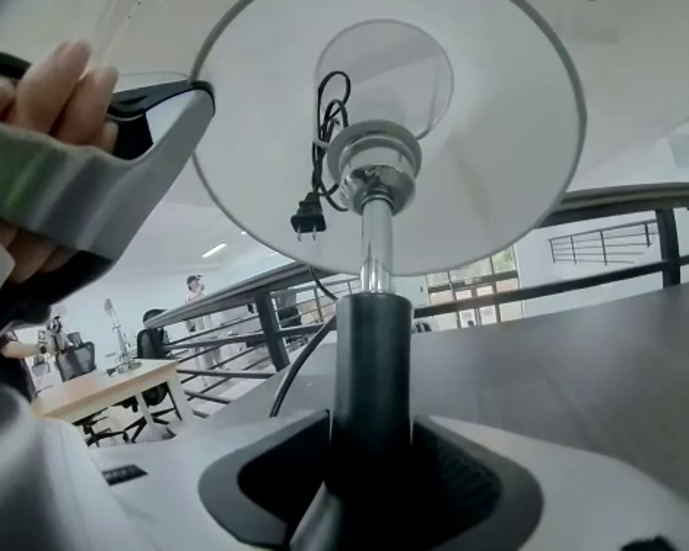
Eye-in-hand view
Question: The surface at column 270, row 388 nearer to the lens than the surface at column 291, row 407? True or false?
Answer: False

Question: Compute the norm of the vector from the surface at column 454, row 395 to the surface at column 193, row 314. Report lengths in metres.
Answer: 1.434 m

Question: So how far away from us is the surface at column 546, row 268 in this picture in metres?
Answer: 3.856 m

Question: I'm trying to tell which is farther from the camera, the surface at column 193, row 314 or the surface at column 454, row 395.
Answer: The surface at column 193, row 314

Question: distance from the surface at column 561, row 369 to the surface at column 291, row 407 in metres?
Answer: 0.375 m

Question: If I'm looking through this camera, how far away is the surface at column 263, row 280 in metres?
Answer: 0.814 m

